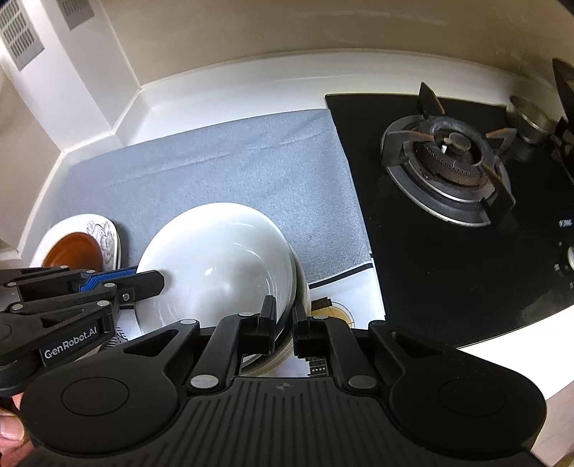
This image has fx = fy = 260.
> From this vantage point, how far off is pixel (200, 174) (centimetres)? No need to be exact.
Pixel (200, 174) sits about 35 cm away.
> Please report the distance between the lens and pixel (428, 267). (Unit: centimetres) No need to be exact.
It's roughly 25 cm from the lens.
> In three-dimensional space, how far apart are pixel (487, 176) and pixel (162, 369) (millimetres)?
Roughly 370 mm in a straight line.
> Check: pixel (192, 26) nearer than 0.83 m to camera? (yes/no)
yes
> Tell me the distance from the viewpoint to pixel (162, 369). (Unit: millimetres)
It's roughly 57 mm from the lens.
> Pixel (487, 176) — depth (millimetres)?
It's about 262 mm away.
